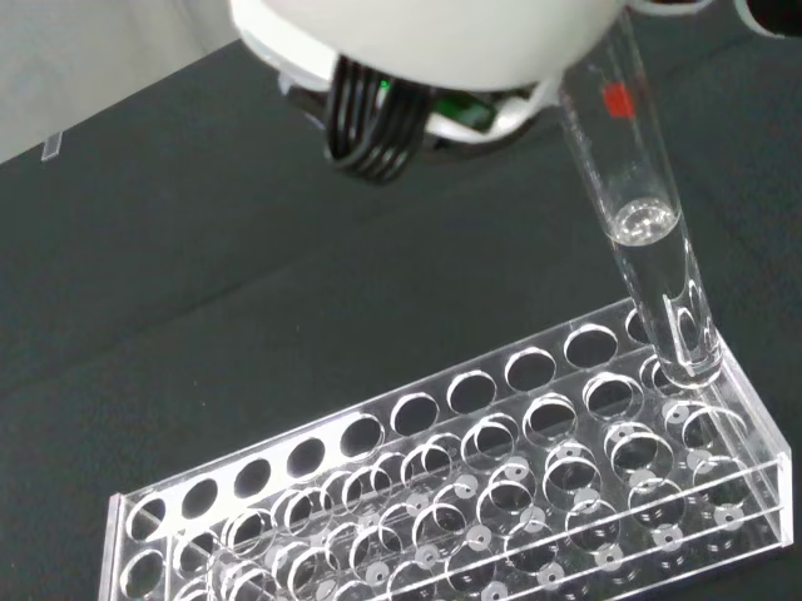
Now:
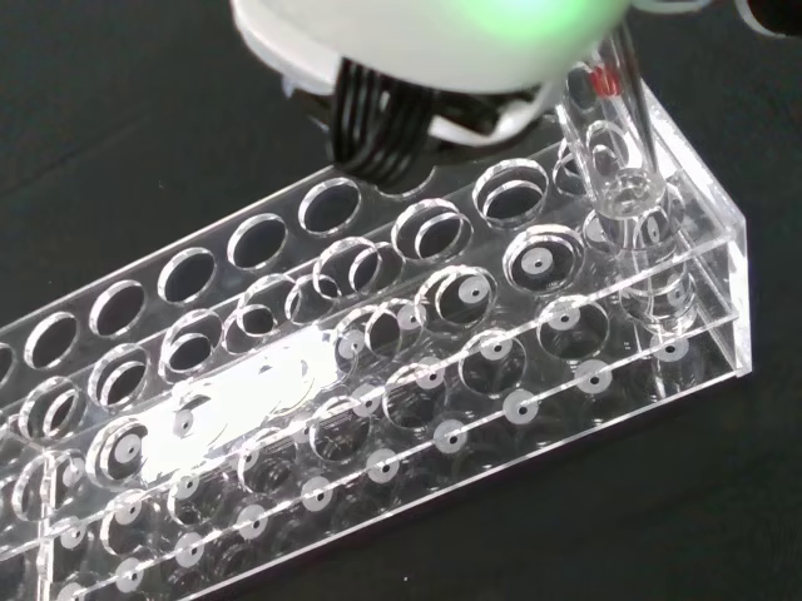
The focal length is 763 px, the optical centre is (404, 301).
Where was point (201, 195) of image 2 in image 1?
[335, 345]
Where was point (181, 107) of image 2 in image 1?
[316, 265]
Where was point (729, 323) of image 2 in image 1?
[777, 510]
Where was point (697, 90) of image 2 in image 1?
[751, 301]
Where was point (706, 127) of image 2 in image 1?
[758, 333]
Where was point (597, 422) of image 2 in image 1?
[671, 575]
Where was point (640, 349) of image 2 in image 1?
[709, 525]
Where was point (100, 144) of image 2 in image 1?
[248, 290]
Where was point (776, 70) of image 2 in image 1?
out of view
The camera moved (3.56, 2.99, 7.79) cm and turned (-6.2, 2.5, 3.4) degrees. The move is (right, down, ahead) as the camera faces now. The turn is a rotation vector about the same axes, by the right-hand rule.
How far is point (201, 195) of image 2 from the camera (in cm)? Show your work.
In image 1: (335, 345)
Lens distortion: small
With the camera's turn undone = (335, 345) rotated by (6.2, -2.5, -3.4) degrees = (302, 267)
Parallax in x = 302 − 201 = 101 px
Pixels from centre = 302 − 404 = -102 px
Depth = (focal length × move right − pixels from centre × move ahead) ÷ parallax = (763 × 3.56 − (-102) × 7.79) ÷ 101 = (2716.28 − (-794.58)) ÷ 101 = 3510.86 ÷ 101 = 34.8 cm
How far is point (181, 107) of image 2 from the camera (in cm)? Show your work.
In image 1: (316, 265)
Lens distortion: small
With the camera's turn undone = (316, 265) rotated by (6.2, -2.5, -3.4) degrees = (276, 187)
Parallax in x = 276 − 181 = 95 px
Pixels from centre = 276 − 404 = -128 px
Depth = (focal length × move right − pixels from centre × move ahead) ÷ parallax = (763 × 3.56 − (-128) × 7.79) ÷ 95 = (2716.28 − (-997.12)) ÷ 95 = 3713.4 ÷ 95 = 39.1 cm
